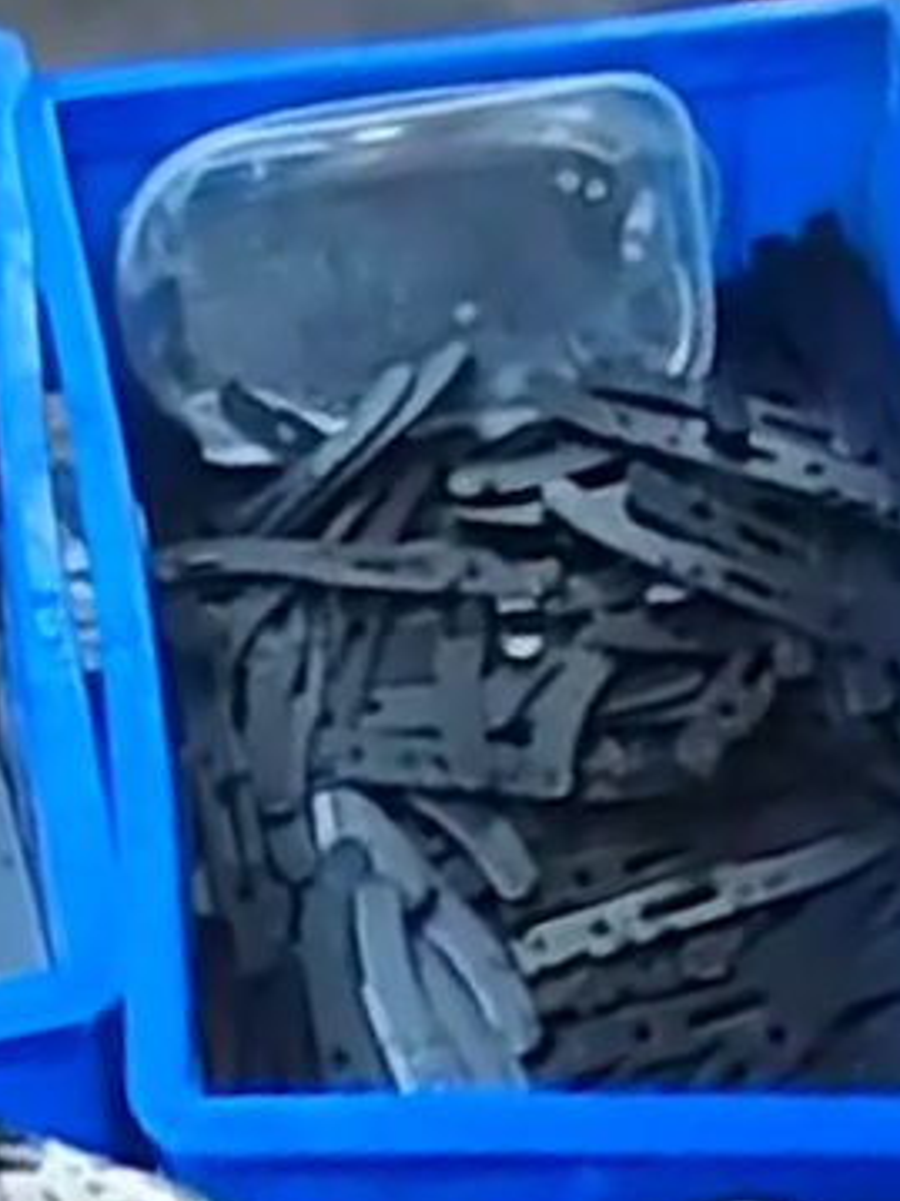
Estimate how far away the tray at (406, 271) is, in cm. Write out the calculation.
Edges: (117, 316), (714, 207)
Real size: about 19.8 cm
Apparent size = sqrt((714 - 117)^2 + (316 - 207)^2) = 607 px
Focal length: about 2450 px
Depth = focal length * real size / apparent size = 2450 * 19.8 / 607 = 79.9 cm
